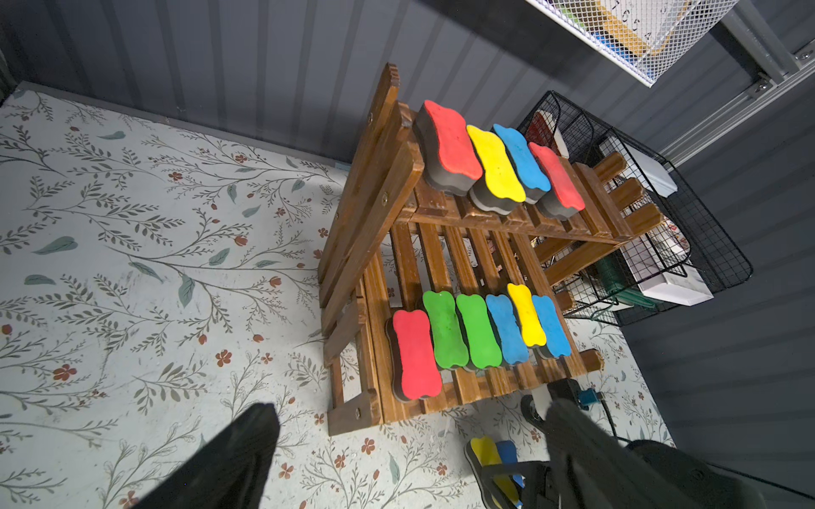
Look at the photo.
Any idea how wide the bottom red eraser @ (x=417, y=377) is? Approximately 3.5 cm.
Kindly provide the distance between the blue eraser @ (x=536, y=183) and the bottom red eraser @ (x=417, y=377). Roughly 17.2 cm.
